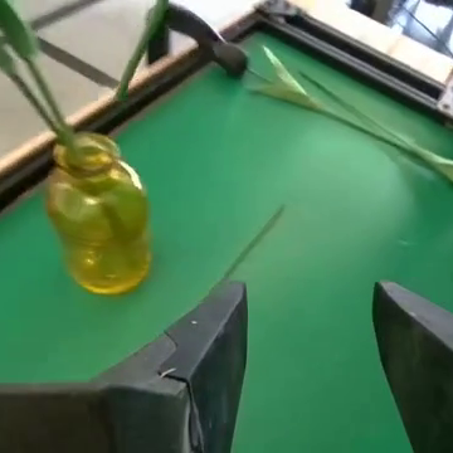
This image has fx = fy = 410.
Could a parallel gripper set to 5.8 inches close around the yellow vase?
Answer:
Yes
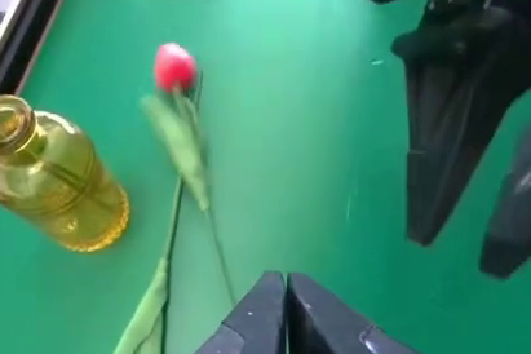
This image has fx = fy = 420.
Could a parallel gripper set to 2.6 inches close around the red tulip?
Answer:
Yes
